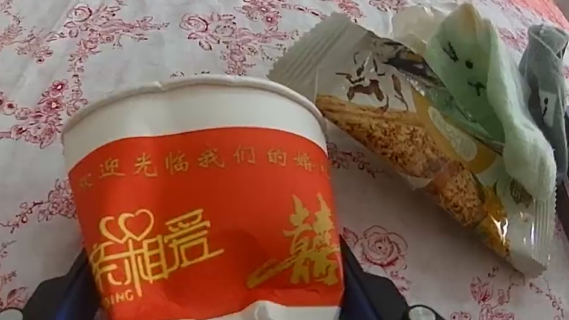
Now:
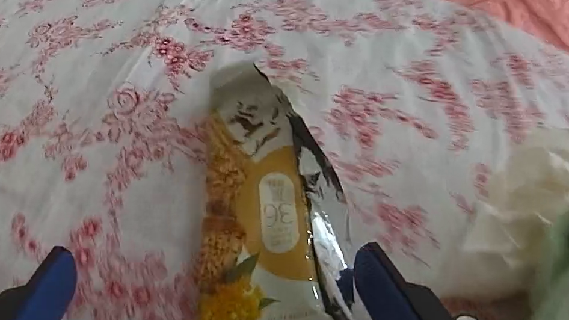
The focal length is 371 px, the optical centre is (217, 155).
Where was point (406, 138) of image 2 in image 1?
[303, 19]
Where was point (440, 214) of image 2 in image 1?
hidden
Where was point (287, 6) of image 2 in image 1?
out of view
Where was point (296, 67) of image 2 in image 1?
out of view
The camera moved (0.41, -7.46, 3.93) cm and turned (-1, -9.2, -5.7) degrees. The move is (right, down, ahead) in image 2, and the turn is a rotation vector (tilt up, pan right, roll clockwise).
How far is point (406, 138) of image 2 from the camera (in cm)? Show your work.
Match in image 1: (303, 19)
Lens distortion: too large to triangulate
Depth ≈ 17.0 cm
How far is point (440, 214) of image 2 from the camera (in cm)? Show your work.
Match in image 1: hidden, so can't triangulate
Depth ≈ 14.4 cm
